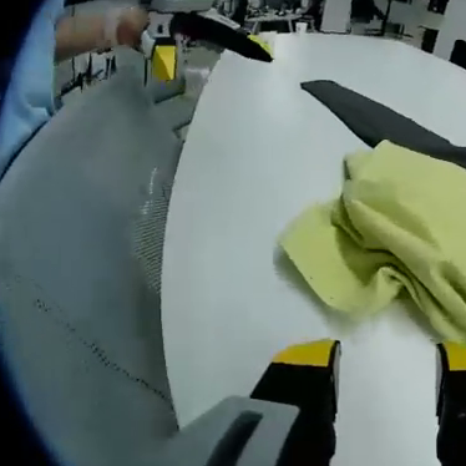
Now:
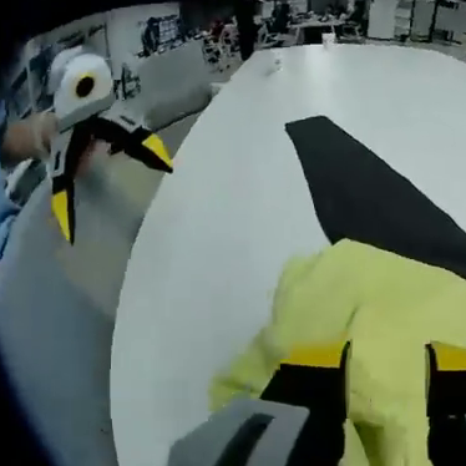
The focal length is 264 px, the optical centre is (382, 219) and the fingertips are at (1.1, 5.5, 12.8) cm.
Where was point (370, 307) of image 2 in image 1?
[408, 180]
